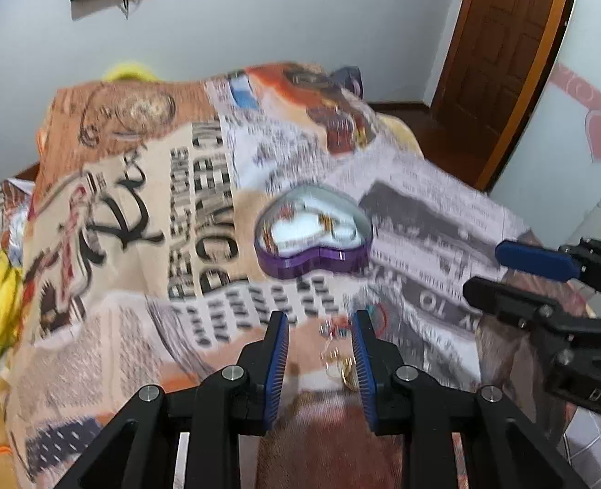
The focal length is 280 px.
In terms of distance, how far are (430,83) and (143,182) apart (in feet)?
7.365

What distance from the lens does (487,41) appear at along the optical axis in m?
1.172

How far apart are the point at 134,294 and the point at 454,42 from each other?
7.426 ft

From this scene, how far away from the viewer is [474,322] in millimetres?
197

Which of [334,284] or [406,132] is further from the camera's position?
[406,132]

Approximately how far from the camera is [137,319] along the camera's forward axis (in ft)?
0.559

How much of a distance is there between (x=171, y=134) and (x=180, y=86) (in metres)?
0.453

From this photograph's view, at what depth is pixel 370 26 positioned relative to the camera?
1.270 metres

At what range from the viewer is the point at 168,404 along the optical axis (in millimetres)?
68

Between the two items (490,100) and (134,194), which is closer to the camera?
(134,194)

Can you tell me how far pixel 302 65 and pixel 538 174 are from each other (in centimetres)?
101.7

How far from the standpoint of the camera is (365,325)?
107 mm

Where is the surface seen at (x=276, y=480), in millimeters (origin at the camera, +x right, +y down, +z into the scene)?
(-16, 127, 113)

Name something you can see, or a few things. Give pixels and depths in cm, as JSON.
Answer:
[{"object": "purple heart-shaped jewelry box", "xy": [314, 238], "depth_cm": 23.5}, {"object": "printed blanket", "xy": [136, 227], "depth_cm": 24.8}, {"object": "brown wooden door", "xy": [499, 53], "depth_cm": 114.0}]

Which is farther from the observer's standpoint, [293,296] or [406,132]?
[406,132]

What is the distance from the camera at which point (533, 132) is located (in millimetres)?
797

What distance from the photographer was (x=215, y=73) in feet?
3.840

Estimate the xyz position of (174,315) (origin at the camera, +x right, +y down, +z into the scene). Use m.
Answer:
(-0.095, 0.052, 0.191)
